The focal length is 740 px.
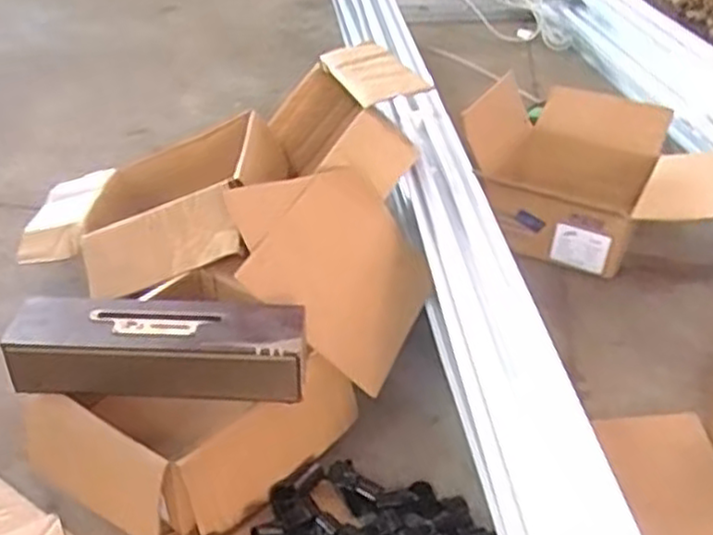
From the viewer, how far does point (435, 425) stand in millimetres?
1120

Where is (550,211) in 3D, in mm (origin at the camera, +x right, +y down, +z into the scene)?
(377, -109, 1468)

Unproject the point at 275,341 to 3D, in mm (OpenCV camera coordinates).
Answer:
(-103, 93, 929)

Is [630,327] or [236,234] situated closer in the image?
[236,234]

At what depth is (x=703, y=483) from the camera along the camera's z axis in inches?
40.32

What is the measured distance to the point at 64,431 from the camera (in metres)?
0.998

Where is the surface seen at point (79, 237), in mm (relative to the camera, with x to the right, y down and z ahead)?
(-516, -56, 1348)

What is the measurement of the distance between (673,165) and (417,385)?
31.49 inches

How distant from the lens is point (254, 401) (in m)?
0.961

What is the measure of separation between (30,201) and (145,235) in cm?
60.6

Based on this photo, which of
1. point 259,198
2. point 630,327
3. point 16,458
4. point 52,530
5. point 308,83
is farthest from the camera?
point 308,83

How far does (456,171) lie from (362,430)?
1.943 ft

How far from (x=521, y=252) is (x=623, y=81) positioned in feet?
4.488

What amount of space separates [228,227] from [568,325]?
0.625 metres

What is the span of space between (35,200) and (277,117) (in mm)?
616

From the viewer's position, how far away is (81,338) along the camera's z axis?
3.109ft

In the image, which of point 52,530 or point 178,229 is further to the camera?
point 178,229

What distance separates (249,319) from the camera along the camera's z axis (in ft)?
3.162

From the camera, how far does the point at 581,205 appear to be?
1439 millimetres

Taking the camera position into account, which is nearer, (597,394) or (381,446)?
(381,446)

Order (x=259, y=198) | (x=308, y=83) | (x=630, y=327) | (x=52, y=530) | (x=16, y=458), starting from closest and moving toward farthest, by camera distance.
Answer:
(x=52, y=530) < (x=16, y=458) < (x=259, y=198) < (x=630, y=327) < (x=308, y=83)

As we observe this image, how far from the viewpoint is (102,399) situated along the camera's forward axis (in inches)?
39.33

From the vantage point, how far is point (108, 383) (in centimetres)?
97.3
